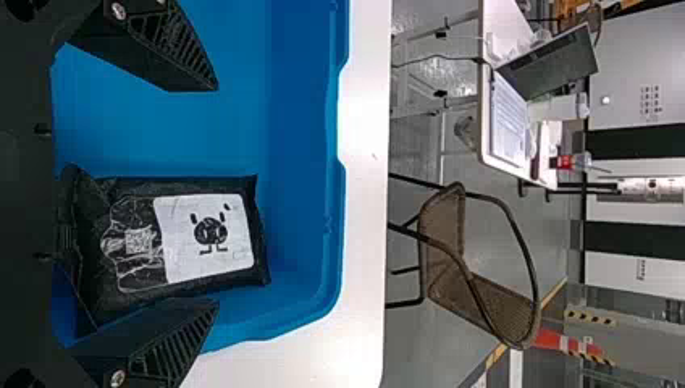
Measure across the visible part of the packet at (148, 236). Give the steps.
True span ~ 11.6 cm
Opposite edges: (74, 247), (260, 221)
Span in pixels = sqrt((260 - 74)**2 + (247 - 221)**2) = 188 px
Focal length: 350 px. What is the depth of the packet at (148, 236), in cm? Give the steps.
Distance = focal length * true span / span in pixels = 350 * 11.6 / 188 = 21.6 cm
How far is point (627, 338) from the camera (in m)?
4.794
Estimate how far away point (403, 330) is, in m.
2.036
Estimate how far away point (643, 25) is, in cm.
661.3
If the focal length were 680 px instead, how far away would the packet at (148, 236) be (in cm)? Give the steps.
Distance = focal length * true span / span in pixels = 680 * 11.6 / 188 = 42.0 cm
